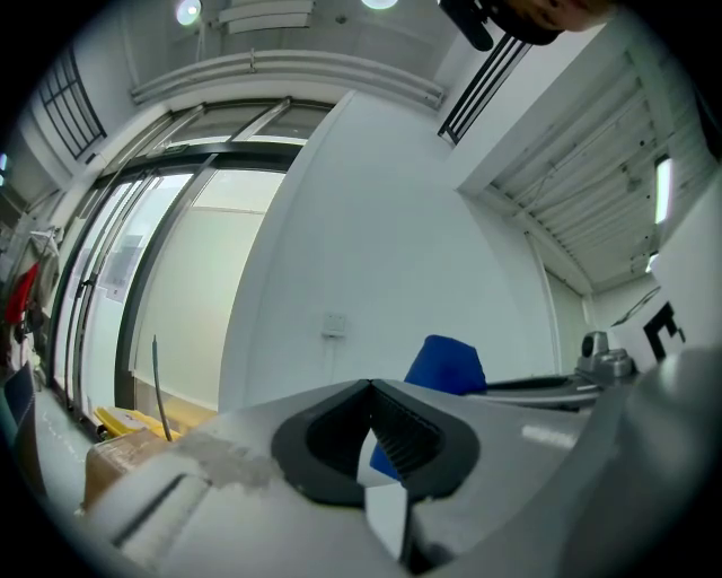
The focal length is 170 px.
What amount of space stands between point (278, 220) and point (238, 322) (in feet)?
1.457

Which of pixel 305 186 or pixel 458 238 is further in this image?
pixel 458 238

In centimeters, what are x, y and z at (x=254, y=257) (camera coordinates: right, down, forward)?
(-42.0, -13.1, 57.7)

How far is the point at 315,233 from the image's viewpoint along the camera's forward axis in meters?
0.696

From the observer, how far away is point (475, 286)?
858 mm

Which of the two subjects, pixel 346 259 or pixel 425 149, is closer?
pixel 346 259

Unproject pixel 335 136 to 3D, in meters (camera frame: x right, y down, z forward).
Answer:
(-0.216, -1.166, 0.995)

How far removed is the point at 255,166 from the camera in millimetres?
1116

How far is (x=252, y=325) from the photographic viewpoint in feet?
1.660

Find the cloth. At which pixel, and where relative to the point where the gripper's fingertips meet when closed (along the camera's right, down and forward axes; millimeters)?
(446, 367), offset (61, 10, 19)

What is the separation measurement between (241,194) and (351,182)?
0.900 metres

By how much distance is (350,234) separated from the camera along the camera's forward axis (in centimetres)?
74.1

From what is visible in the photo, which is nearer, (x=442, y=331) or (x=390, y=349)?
(x=390, y=349)

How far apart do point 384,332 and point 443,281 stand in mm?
412

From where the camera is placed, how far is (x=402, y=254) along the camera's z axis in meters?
0.781

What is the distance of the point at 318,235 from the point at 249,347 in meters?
0.509

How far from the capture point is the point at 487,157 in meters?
0.826

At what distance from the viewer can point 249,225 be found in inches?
37.81
